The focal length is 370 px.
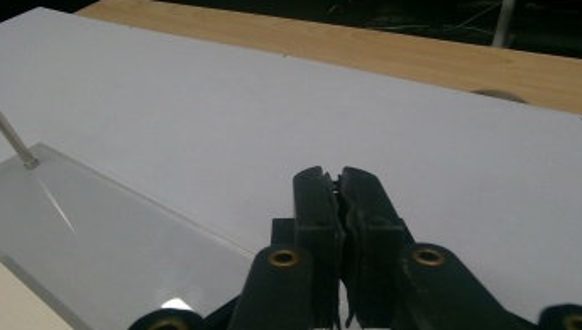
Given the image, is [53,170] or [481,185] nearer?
[481,185]

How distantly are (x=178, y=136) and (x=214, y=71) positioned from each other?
79 mm

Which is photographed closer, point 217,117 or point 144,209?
point 144,209

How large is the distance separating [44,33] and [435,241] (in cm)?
45.6

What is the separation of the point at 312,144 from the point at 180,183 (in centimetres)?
7.8

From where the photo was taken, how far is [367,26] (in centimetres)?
177.9

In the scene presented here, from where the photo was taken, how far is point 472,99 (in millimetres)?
223

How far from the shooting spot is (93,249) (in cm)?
18.1

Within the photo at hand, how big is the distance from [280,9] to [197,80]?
1.22 metres

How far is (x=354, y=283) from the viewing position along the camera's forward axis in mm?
79

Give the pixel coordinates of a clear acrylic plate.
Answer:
(70, 222)

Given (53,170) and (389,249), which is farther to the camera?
(53,170)

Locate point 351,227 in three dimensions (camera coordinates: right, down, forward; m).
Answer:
(0.014, 0.014, 0.083)

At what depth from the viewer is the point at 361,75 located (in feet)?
0.85

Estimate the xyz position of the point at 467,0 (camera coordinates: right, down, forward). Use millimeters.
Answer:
(789, -732, 1639)

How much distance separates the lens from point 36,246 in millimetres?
189

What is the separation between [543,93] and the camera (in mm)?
245

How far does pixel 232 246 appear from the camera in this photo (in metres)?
0.17
